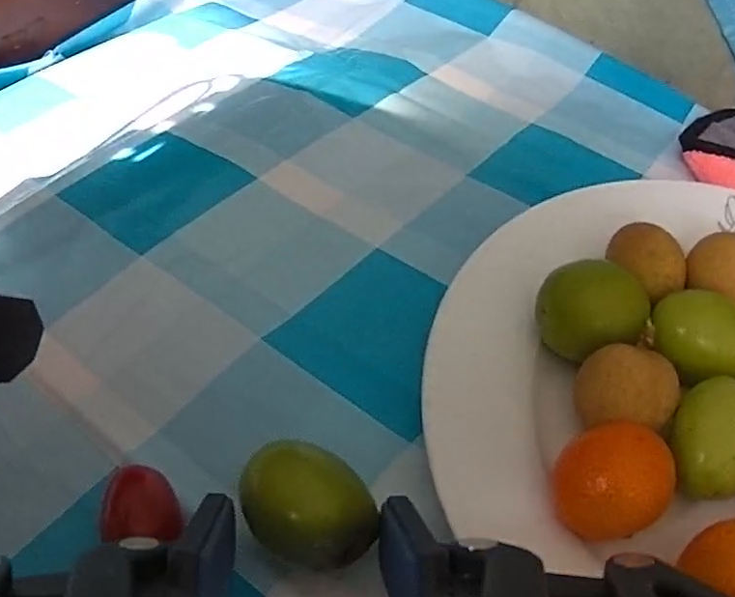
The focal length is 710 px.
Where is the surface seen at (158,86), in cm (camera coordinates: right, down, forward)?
(-9.8, -10.2, 32.3)

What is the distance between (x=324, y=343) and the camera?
21.5 centimetres

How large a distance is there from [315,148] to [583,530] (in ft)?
0.610

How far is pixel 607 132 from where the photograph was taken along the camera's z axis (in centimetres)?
31.1

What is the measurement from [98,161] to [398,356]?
0.153 meters

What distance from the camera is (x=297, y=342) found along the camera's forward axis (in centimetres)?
21.5

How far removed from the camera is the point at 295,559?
14.0 cm

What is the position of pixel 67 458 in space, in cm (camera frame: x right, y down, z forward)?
(-8.3, 4.4, 18.3)

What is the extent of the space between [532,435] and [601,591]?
0.327ft

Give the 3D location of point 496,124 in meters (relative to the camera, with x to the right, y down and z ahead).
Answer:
(0.058, -0.077, 0.308)

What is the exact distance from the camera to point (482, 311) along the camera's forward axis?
0.683 feet

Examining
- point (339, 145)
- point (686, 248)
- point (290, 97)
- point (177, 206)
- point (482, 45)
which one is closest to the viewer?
point (686, 248)

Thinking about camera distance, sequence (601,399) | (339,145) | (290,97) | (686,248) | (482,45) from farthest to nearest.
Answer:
(482,45)
(290,97)
(339,145)
(686,248)
(601,399)

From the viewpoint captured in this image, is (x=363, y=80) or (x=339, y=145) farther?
(x=363, y=80)

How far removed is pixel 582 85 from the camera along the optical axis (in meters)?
0.337

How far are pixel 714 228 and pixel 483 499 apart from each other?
14.5 centimetres

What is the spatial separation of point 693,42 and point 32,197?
0.320m

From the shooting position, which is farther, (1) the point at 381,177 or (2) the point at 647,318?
(1) the point at 381,177

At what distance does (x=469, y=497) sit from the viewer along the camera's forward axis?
0.542 ft

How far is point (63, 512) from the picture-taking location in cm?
17.2

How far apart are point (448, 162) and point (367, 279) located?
0.076 metres

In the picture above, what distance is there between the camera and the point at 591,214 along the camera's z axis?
239 millimetres

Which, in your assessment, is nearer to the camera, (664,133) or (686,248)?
(686,248)
